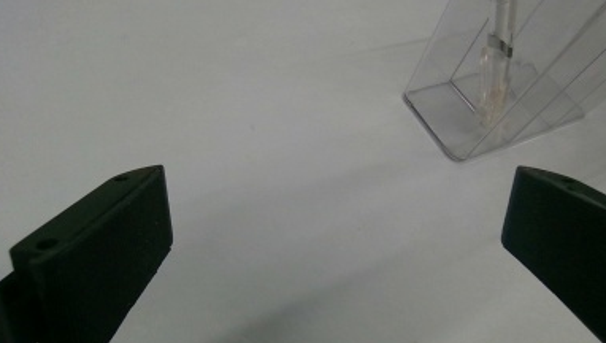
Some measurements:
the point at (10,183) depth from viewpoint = 15.5 cm
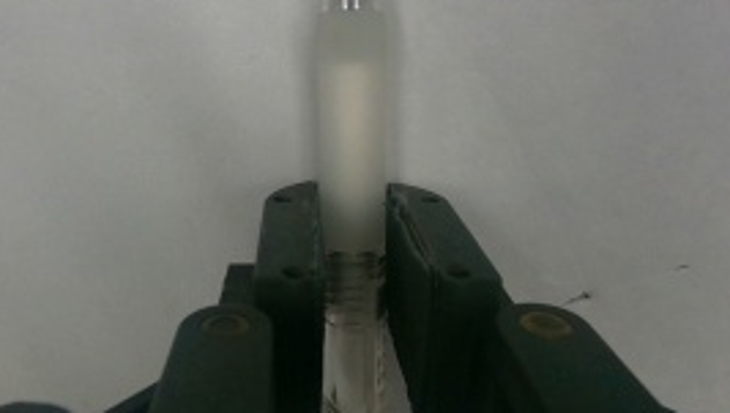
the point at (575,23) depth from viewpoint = 10.3 cm
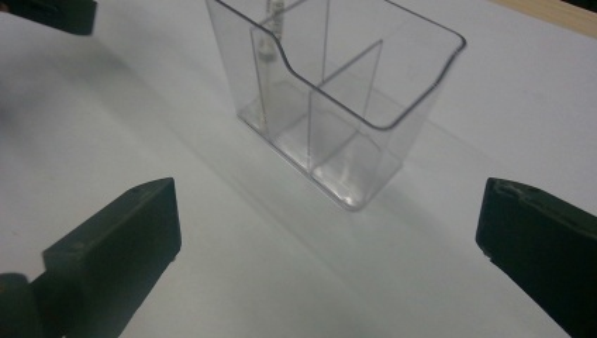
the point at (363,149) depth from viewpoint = 15.5 cm
